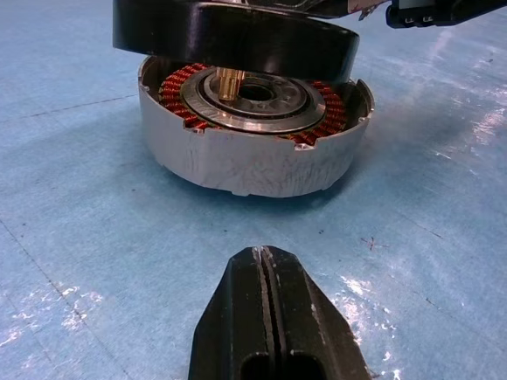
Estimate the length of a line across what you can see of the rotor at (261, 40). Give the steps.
Physical span ≈ 7.8 cm
Edge pixels: (113, 20), (354, 54)
Span in the image = √((354 − 113)² + (54 − 20)²) = 243 px
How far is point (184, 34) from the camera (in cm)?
9.6
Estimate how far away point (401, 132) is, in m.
0.188
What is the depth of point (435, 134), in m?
0.192
